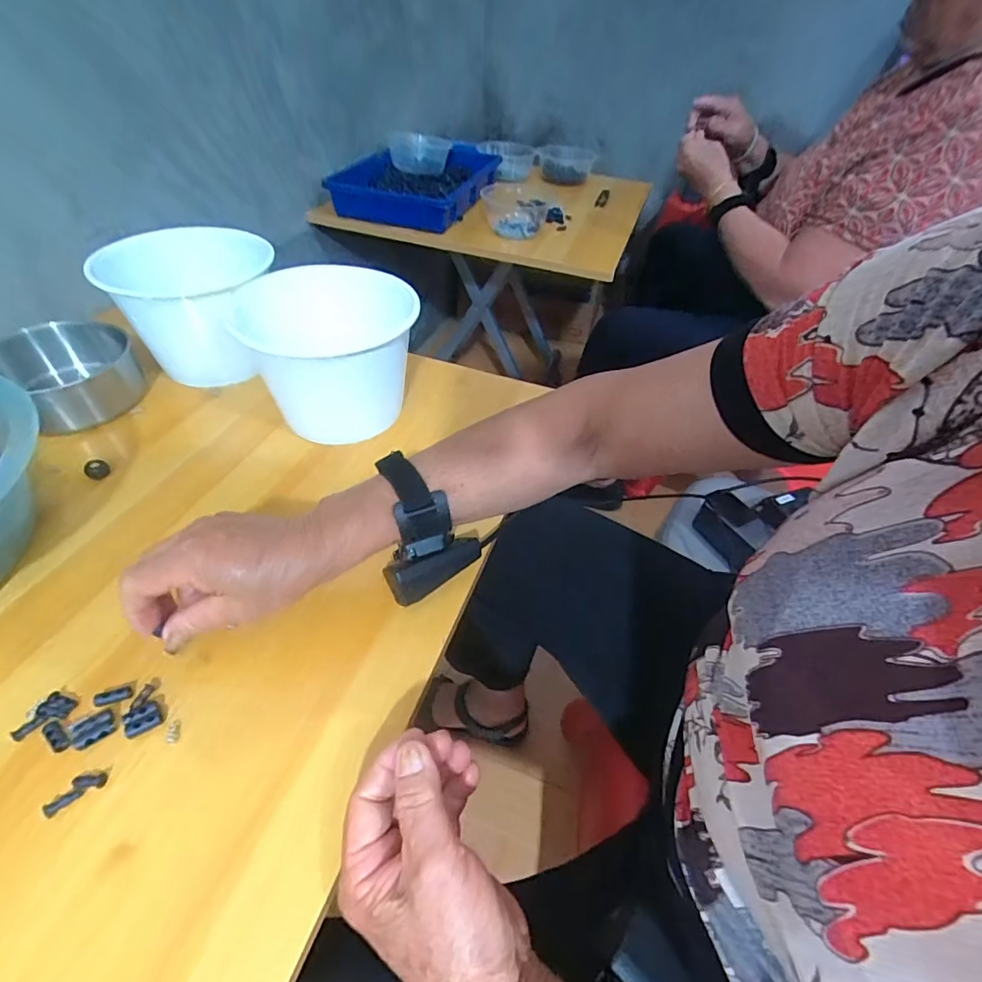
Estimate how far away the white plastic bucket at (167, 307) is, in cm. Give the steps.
Edge pixels: (83, 265), (271, 265)
True size ~ 19.9 cm
Size in pixels = 271 - 83 = 188 px
Focal length ~ 490 px
Distance = focal length * true size / size in pixels = 490 * 19.9 / 188 = 51.9 cm
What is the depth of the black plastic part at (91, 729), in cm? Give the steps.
Edge pixels: (70, 742), (116, 716)
True size ~ 3.0 cm
Size in pixels = sqrt((116 - 70)**2 + (742 - 716)**2) = 53 px
Distance = focal length * true size / size in pixels = 490 * 3.0 / 53 = 27.7 cm
